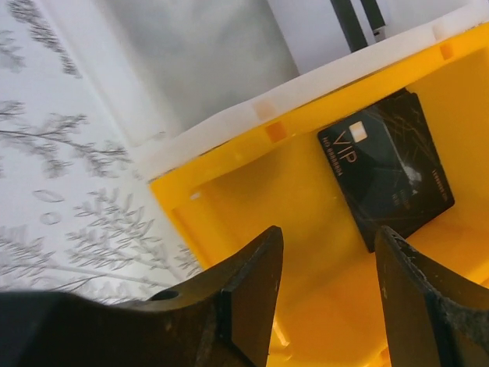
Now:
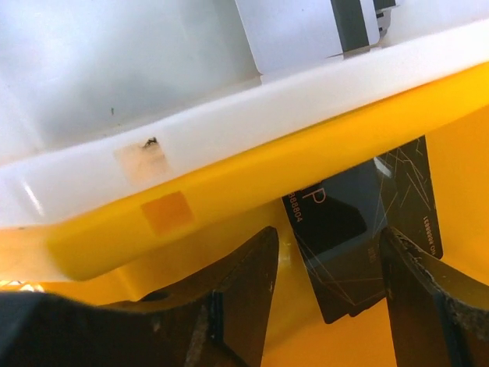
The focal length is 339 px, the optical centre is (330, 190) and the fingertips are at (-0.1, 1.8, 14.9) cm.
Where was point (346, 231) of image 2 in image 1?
[375, 181]
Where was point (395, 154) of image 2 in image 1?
[401, 123]
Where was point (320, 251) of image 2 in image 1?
[358, 197]
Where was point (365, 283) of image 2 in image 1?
[395, 221]
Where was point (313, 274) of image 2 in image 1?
[355, 214]
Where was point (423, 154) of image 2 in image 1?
[423, 123]
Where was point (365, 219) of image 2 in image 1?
[388, 172]
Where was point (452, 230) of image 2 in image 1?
[459, 181]
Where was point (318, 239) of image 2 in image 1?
[356, 188]
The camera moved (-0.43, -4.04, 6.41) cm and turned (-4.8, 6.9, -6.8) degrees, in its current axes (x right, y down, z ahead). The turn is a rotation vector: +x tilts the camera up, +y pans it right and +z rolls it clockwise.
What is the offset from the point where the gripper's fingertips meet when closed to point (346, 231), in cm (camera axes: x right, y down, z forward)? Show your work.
In image 1: (375, 181)
Lens distortion: small
Corrected for the turn = (375, 181) rotated by (4.8, -6.9, 6.8) degrees = (337, 156)
Parallax in y = 156 - 231 = -75 px
Pixels from centre = 156 - 190 = -34 px
Depth = (focal length * move down - pixels from centre * move ahead) / parallax = (339 * (-4.04) - (-34) * 6.41) / (-75) = (-1369.56 - (-217.94)) / (-75) = -1151.62 / (-75) = 15.4 cm
Right of the camera = (x - centre x) * depth / focal length = (346 - 330) * 15.4 / 339 = 0.7 cm
Down from the camera = (y - centre y) * depth / focal length = (231 - 190) * 15.4 / 339 = 1.9 cm
From the fingertips = (right, down, depth) - fingertips = (0.7, 1.9, 15.4) - (-0.1, 1.8, 14.9) = (0.8, 0.1, 0.5) cm
Between the fingers? yes
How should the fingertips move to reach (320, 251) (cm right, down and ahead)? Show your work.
In image 1: (358, 197)
Lens distortion: small
Corrected for the turn = (358, 197) rotated by (4.8, -6.9, 6.8) degrees = (318, 169)
Parallax in y = 169 - 251 = -82 px
Pixels from centre = 169 - 190 = -21 px
Depth = (focal length * move down - pixels from centre * move ahead) / parallax = (339 * (-4.04) - (-21) * 6.41) / (-82) = (-1369.56 - (-134.61)) / (-82) = -1234.95 / (-82) = 15.1 cm
Right of the camera = (x - centre x) * depth / focal length = (320 - 330) * 15.1 / 339 = -0.4 cm
Down from the camera = (y - centre y) * depth / focal length = (251 - 190) * 15.1 / 339 = 2.7 cm
From the fingertips = (right, down, depth) - fingertips = (-0.4, 2.7, 15.1) - (-0.1, 1.8, 14.9) = (-0.3, 0.9, 0.2) cm
Between the fingers? yes
